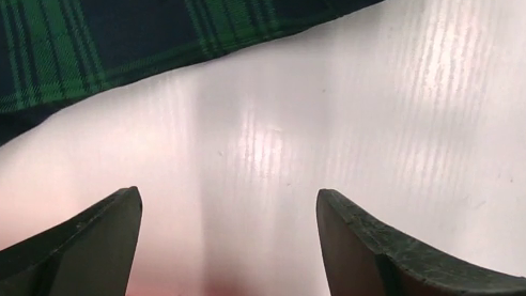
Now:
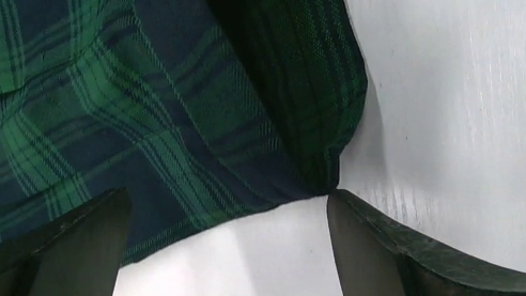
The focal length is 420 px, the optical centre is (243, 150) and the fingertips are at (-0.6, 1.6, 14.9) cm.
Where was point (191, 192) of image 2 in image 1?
[218, 4]
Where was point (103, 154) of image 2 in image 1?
out of view
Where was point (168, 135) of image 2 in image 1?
out of view
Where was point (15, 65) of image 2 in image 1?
out of view
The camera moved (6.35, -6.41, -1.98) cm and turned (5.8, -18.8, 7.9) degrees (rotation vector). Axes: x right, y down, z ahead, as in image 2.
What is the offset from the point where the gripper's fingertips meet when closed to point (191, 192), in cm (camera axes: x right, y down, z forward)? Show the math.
Same point in image 1: (218, 4)
Lens distortion: small
Without the rotation = (218, 4) rotated by (-5.8, 18.8, -7.9) degrees = (340, 42)
Shift in y = 42 - 192 = -150 px
Pixels from centre = 42 - 150 = -108 px
Depth = (focal length × move down - pixels from centre × move ahead) / shift = (420 × (-6.41) - (-108) × (-1.98)) / (-150) = (-2692.2 - 213.84) / (-150) = -2906.04 / (-150) = 19.4 cm
Right of the camera = (x - centre x) × depth / focal length = (191 - 243) × 19.4 / 420 = -2.4 cm
Down from the camera = (y - centre y) × depth / focal length = (192 - 150) × 19.4 / 420 = 1.9 cm
Offset = (right, down, depth) - fingertips = (-2.4, 1.9, 19.4) - (-0.6, 1.6, 14.9) = (-1.8, 0.3, 4.5) cm
Between the fingers? no
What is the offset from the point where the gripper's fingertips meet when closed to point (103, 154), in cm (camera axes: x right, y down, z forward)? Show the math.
Same point in image 1: out of view, so can't triangulate
Depth by eye ≈ 20.6 cm
Right of the camera = (x - centre x) × depth / focal length = (103 - 243) × 20.6 / 420 = -6.9 cm
Down from the camera = (y - centre y) × depth / focal length = (154 - 150) × 20.6 / 420 = 0.2 cm
Offset = (right, down, depth) - fingertips = (-6.9, 0.2, 20.6) - (-0.6, 1.6, 14.9) = (-6.3, -1.4, 5.7) cm
Between the fingers? no
